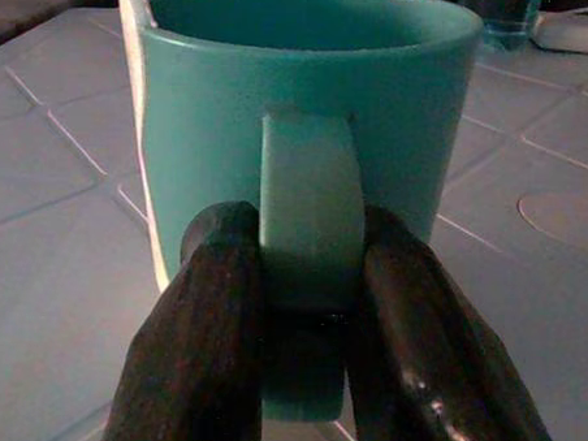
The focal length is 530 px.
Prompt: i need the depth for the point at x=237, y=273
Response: 6.9 centimeters

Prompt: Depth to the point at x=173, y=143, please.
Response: 10.9 centimeters

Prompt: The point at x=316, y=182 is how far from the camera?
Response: 7.8 centimeters

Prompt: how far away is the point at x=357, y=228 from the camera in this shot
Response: 7.5 centimeters

